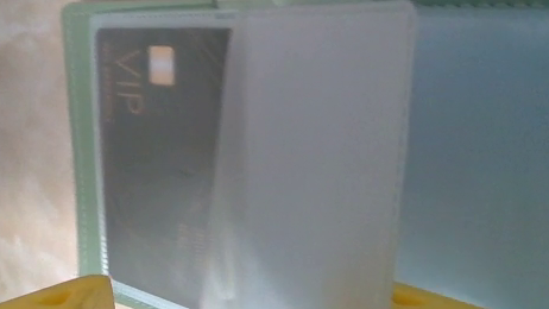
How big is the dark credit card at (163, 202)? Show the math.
Physical size ≈ 8.4 cm
Edges: (163, 29), (163, 297)
Size in the image = 297 − 29 = 268 px
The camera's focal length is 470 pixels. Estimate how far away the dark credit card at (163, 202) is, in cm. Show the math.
Distance = focal length × physical size / size in the image = 470 × 8.4 / 268 = 14.7 cm
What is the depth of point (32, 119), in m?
0.191
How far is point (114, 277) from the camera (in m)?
0.161
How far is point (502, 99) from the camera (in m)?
0.096
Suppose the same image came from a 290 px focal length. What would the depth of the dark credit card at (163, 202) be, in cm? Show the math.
Distance = focal length × physical size / size in the image = 290 × 8.4 / 268 = 9.1 cm
